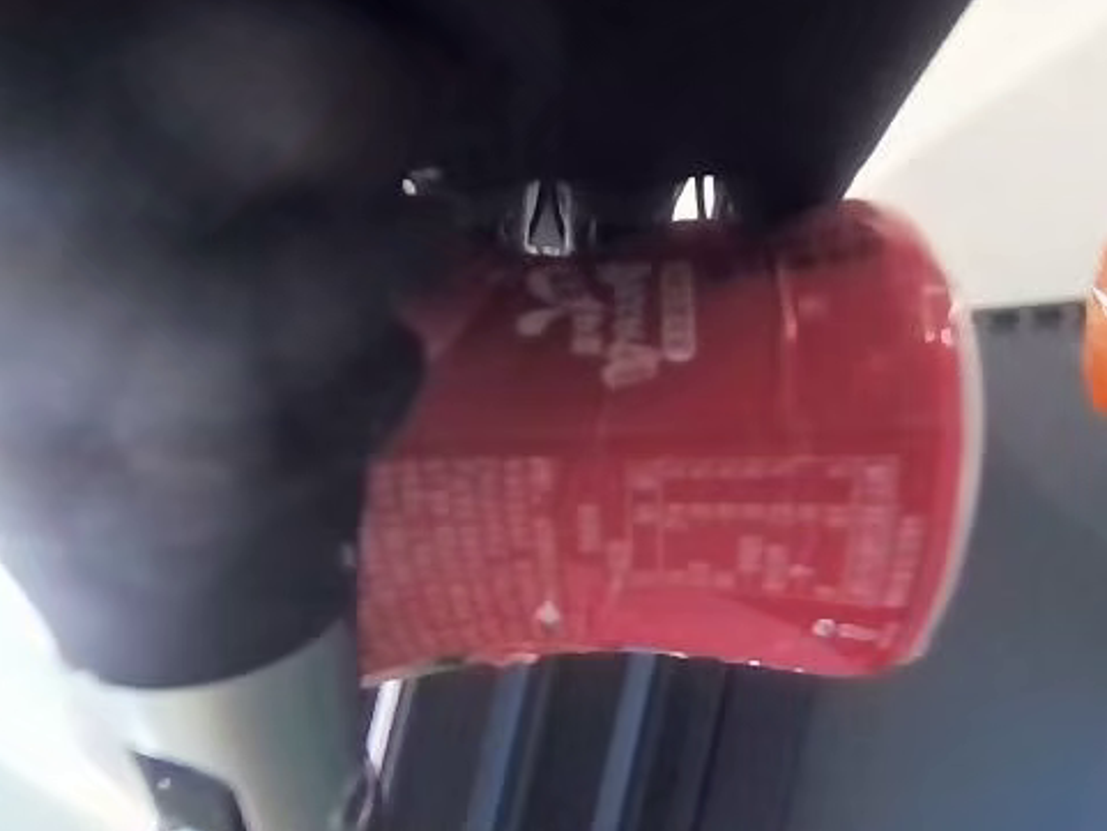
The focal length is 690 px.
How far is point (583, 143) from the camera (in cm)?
7.0
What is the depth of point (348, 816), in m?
0.083
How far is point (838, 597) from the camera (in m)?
0.079
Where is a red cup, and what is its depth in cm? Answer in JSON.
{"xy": [689, 447], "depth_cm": 7.4}
